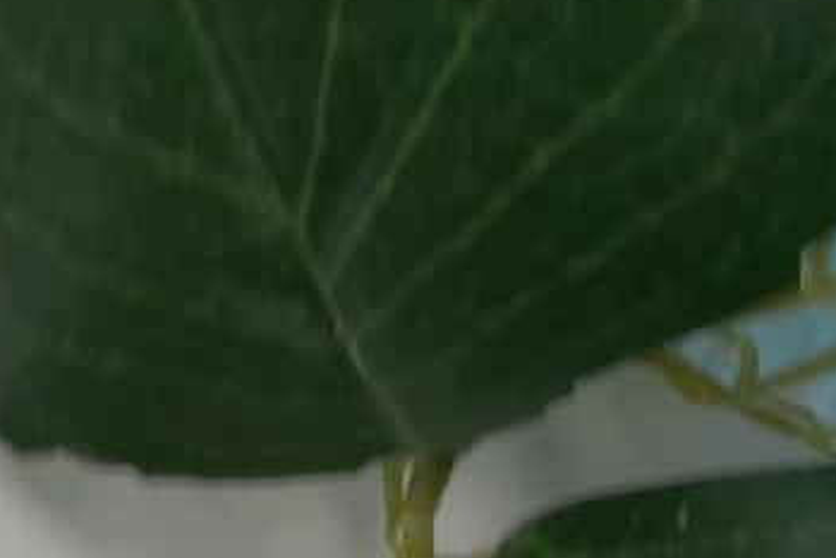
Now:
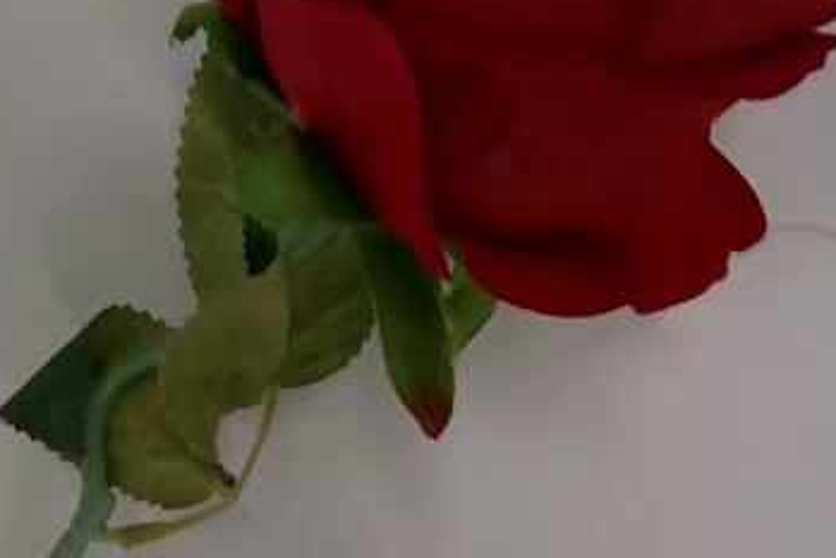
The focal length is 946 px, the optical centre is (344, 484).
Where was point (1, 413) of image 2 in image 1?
out of view
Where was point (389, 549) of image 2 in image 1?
out of view
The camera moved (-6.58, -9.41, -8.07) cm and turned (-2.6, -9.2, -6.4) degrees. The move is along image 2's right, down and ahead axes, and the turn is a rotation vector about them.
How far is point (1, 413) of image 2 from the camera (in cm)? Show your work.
In image 1: out of view, so can't triangulate
Depth by eye ≈ 16.0 cm
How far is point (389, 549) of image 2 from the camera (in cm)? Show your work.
In image 1: out of view, so can't triangulate
Depth by eye ≈ 19.0 cm
